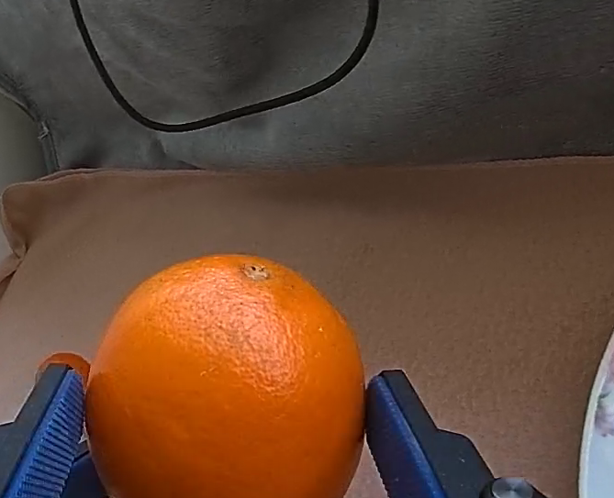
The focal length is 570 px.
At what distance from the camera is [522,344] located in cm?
21.9

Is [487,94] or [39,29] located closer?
[487,94]

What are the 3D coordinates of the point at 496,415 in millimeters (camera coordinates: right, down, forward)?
(76, 65, 208)

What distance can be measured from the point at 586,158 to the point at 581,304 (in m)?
0.067

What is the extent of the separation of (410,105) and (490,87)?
3.6 cm

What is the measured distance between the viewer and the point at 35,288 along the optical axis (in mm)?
392

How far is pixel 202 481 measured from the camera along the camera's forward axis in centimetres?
9.9

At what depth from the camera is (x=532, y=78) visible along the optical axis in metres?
0.193

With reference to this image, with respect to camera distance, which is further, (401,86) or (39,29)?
(39,29)

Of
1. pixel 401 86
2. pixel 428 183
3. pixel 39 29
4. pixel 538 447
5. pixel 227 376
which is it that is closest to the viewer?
pixel 227 376

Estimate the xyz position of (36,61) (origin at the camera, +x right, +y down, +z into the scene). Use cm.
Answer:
(-18.2, -12.9, 34.0)

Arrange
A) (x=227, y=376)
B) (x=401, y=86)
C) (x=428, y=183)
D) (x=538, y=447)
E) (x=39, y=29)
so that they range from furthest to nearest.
(x=39, y=29) > (x=428, y=183) > (x=401, y=86) > (x=538, y=447) > (x=227, y=376)

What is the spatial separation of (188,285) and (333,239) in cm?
18.5

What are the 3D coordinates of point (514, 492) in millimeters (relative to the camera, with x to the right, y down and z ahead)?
(33, 37, 78)

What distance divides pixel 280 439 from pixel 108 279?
288 mm

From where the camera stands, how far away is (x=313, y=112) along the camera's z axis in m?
0.265

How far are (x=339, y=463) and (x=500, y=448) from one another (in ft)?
0.389

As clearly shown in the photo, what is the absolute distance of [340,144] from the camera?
10.47 inches

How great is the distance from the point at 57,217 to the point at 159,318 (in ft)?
1.143

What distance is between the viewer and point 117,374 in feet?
0.344

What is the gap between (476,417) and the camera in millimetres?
212

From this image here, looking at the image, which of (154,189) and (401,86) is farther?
(154,189)

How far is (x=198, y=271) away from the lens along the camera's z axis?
0.115 m
